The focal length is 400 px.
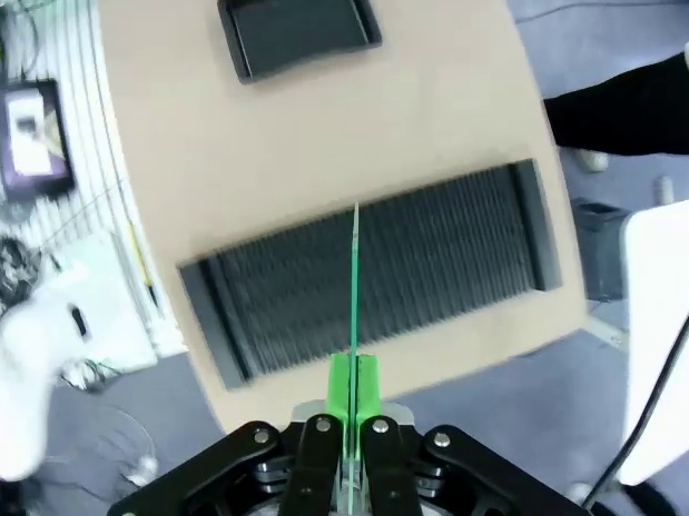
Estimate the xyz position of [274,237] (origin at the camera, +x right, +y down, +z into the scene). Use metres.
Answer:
(-0.088, -0.026, 0.495)

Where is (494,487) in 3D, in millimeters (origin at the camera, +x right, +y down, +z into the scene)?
(36, 55, 80)

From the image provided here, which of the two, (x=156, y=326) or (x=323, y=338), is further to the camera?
(x=156, y=326)

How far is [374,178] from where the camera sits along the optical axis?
51.2cm

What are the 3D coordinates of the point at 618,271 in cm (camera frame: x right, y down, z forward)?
(86.6, 3.7, 105.4)

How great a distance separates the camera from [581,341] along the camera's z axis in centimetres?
153.8

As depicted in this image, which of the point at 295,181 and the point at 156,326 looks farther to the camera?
the point at 156,326

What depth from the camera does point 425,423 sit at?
60.89 inches

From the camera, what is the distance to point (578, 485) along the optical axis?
1662mm

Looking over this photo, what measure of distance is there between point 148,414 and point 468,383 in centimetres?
137.8

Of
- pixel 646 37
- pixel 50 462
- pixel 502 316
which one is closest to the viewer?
pixel 502 316

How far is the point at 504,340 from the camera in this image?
21.64 inches

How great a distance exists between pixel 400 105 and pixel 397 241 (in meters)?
0.18

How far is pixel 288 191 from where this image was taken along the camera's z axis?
1.670 ft

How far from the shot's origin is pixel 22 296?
616 millimetres

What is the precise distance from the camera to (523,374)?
5.047ft

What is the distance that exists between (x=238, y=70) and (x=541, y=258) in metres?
0.46

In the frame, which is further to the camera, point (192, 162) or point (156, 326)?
point (156, 326)

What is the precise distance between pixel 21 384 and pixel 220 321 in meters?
0.28

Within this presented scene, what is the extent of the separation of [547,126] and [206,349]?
588mm

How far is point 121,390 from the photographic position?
1.49m

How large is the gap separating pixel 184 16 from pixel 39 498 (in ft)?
8.71

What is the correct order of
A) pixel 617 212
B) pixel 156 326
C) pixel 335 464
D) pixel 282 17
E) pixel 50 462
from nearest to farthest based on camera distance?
1. pixel 335 464
2. pixel 282 17
3. pixel 156 326
4. pixel 617 212
5. pixel 50 462
